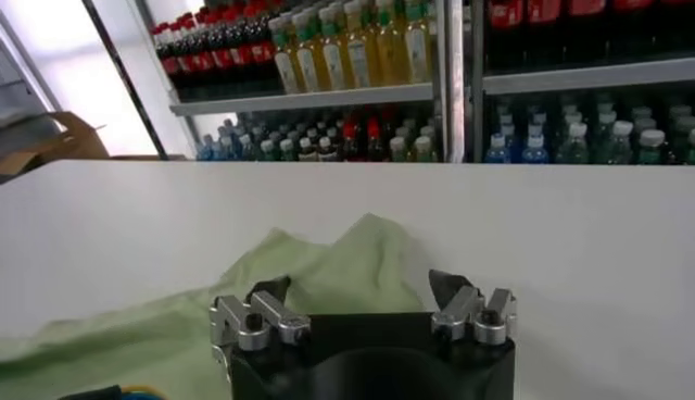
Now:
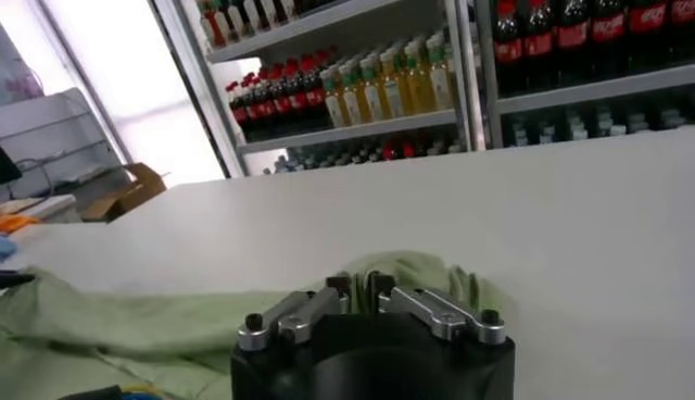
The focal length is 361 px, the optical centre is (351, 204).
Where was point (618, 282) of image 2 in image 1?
out of view
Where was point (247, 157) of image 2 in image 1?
[193, 115]
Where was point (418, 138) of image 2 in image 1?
[386, 113]
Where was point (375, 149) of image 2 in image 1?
[335, 122]
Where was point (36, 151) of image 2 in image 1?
out of view
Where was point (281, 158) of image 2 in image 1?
[227, 122]
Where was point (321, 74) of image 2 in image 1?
[270, 23]
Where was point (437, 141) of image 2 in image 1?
[408, 119]
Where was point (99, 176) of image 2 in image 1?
[16, 124]
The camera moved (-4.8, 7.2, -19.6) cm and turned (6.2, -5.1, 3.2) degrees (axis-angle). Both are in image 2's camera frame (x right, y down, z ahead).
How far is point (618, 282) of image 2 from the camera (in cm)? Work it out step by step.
Match in image 1: out of view, so can't triangulate
Estimated depth ≈ 28.0 cm
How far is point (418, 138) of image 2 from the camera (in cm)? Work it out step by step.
Match in image 1: (386, 113)
Lens distortion: small
With the camera's turn undone = (386, 113) rotated by (-6.2, 5.1, -3.2) degrees = (414, 150)
Shift in y = 150 - 138 = 12 px
Pixels from centre = 150 - 204 = -54 px
Depth = (focal length * move down - pixels from centre * move ahead) / shift = (361 * 7.2 - (-54) * (-19.6)) / 12 = (2599.2 - 1058.4) / 12 = 1540.8 / 12 = 128.4 cm
